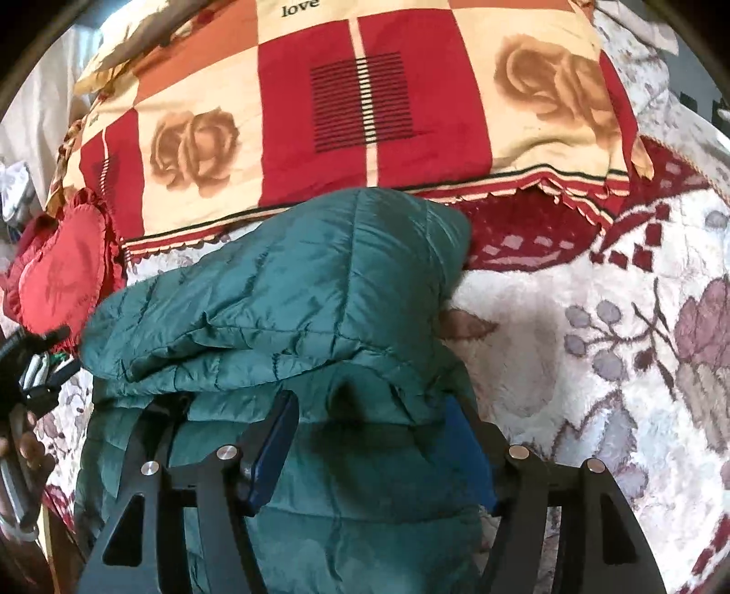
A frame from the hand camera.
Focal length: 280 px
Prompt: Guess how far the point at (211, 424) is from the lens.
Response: 16.4 cm

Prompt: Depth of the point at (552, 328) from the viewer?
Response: 16.8 cm

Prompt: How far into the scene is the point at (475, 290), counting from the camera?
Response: 21.2 cm

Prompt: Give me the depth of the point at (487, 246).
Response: 25.9 cm

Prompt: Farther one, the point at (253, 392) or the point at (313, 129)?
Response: The point at (313, 129)

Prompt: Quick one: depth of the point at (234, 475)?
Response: 6.6 cm

